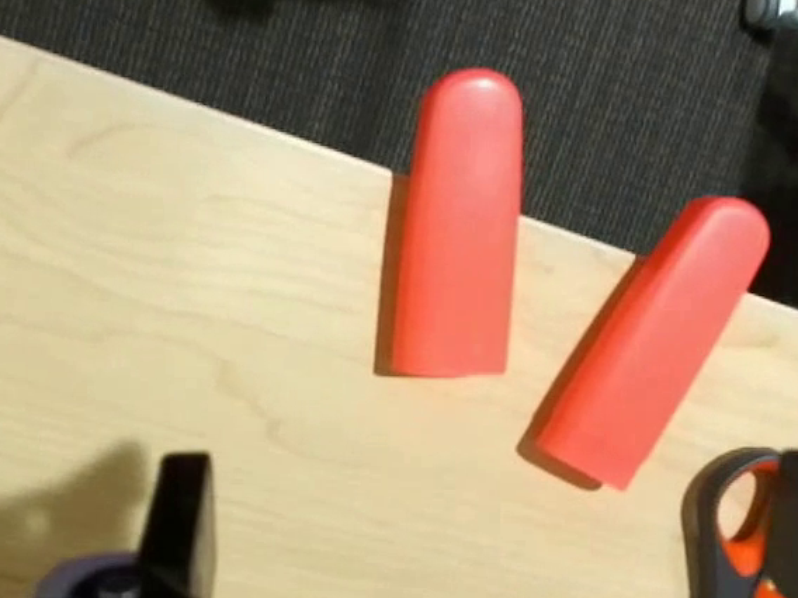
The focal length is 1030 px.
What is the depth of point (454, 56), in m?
1.15
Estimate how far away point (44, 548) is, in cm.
37.5
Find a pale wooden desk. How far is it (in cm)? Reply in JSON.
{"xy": [242, 303], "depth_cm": 36.9}
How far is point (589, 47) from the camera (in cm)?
117.3
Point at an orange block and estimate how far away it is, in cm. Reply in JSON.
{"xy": [460, 232], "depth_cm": 36.4}
